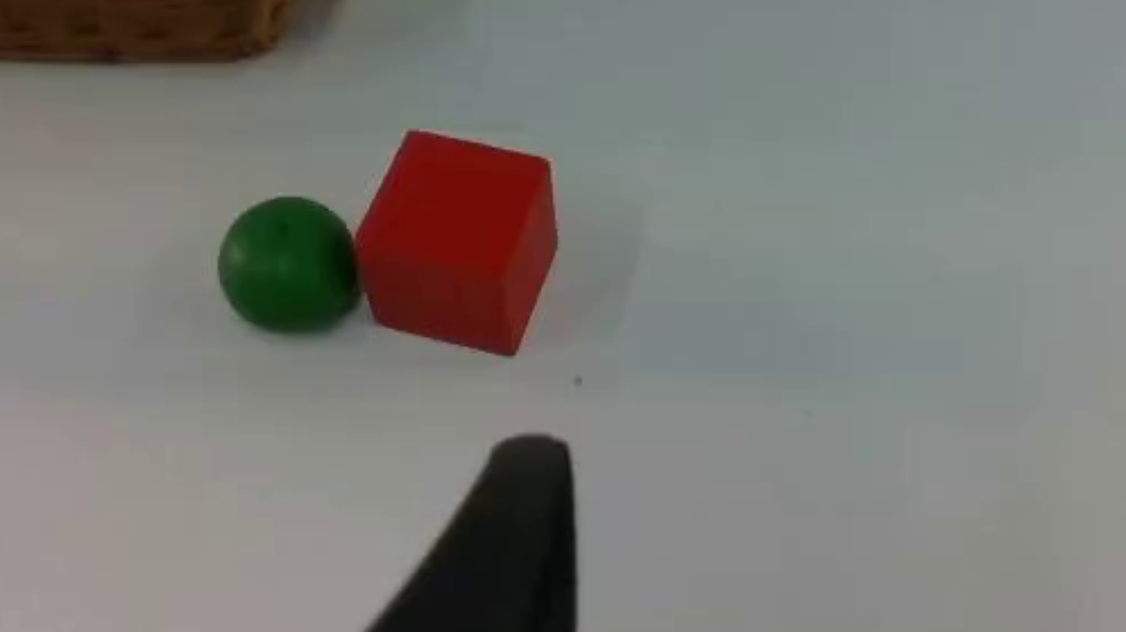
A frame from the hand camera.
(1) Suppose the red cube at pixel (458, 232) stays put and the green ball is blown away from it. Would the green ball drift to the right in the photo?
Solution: No.
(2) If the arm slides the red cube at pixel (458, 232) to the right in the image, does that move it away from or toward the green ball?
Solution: Away from.
